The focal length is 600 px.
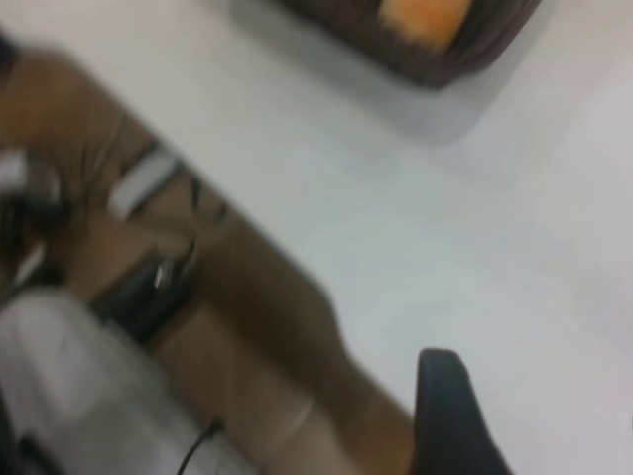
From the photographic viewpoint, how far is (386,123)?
49.6 centimetres

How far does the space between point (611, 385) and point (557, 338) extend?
0.046 meters

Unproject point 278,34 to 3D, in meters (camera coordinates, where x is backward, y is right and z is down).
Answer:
(-0.530, -0.033, -0.178)

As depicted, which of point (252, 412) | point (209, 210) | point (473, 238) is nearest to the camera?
point (473, 238)

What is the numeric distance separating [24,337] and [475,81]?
2.198 ft

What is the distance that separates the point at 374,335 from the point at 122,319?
107.5 cm

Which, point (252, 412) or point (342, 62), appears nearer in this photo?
point (342, 62)

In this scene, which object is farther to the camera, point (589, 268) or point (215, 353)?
point (215, 353)

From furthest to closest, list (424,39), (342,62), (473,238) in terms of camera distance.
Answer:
(342,62) > (473,238) > (424,39)

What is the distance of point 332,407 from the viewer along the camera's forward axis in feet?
4.291

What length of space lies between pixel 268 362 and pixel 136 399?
0.584 meters

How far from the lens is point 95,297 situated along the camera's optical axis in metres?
1.435

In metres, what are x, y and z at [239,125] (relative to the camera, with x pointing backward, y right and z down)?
(-0.503, -0.064, -0.093)

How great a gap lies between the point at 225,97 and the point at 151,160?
110.4 cm

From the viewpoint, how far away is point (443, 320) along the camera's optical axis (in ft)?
1.452

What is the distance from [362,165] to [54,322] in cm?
54.4

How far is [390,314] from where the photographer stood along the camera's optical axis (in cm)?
44.6

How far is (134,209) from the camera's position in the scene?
149.8 centimetres

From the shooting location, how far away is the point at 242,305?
139.2cm

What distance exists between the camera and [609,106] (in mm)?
492

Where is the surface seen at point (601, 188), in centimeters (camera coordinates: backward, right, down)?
(-47.1, 21.9, -3.7)

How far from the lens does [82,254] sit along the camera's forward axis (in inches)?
58.39

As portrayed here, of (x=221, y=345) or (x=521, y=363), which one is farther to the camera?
(x=221, y=345)
